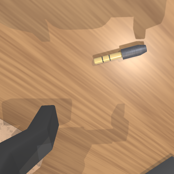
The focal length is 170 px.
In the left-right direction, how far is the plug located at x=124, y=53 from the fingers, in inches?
right: 0.6 in
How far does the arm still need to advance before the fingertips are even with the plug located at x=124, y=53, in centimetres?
7.7 cm
